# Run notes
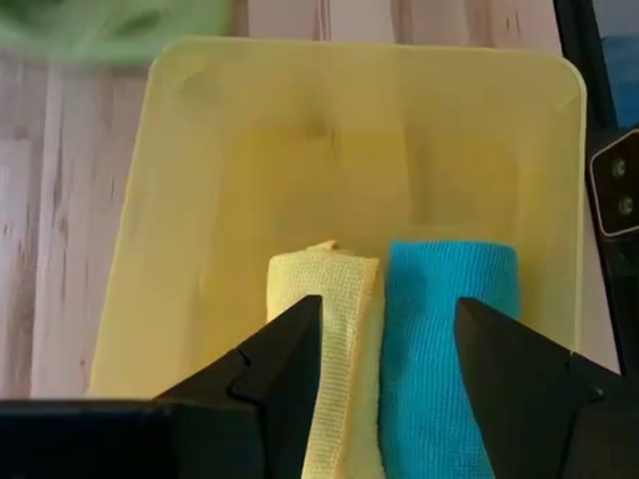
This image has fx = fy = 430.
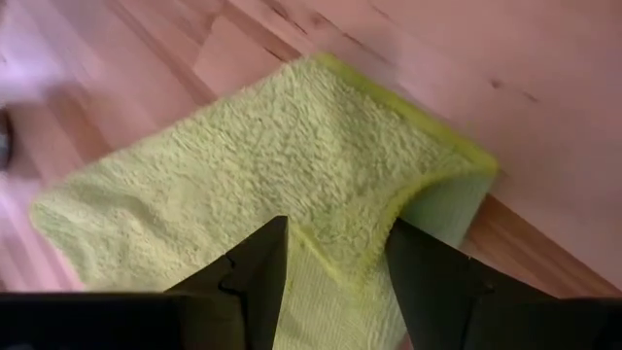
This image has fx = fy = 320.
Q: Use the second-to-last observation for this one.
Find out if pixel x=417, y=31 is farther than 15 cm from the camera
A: yes
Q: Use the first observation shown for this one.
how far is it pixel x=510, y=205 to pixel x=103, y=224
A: 23.2 cm
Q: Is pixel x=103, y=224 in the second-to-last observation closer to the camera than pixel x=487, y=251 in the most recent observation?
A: no
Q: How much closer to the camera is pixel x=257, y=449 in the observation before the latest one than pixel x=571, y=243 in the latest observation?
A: 4.1 cm
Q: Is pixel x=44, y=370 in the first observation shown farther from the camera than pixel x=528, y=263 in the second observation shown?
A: yes
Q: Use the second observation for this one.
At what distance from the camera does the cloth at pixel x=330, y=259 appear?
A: 12.8 cm
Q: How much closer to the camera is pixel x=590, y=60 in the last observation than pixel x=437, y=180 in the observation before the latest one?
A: 14.0 cm
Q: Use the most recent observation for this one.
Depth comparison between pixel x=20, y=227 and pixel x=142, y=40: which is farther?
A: pixel x=20, y=227
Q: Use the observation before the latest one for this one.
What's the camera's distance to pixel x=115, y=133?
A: 27.4 cm
